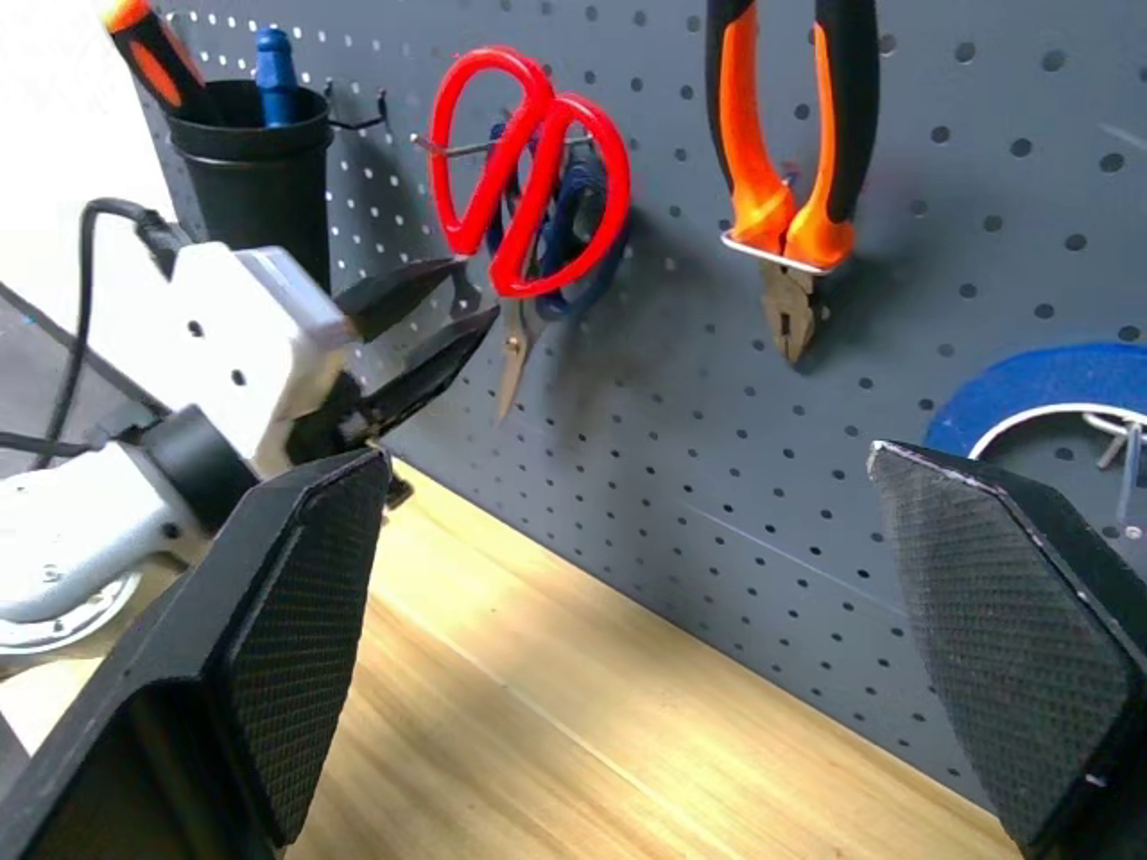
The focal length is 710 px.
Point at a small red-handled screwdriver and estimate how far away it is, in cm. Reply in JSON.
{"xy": [162, 63], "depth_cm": 32.4}
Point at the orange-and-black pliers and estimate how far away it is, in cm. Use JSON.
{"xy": [807, 242], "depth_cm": 24.4}
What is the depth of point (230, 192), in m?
0.37
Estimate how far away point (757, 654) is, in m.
0.44
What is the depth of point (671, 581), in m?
0.46
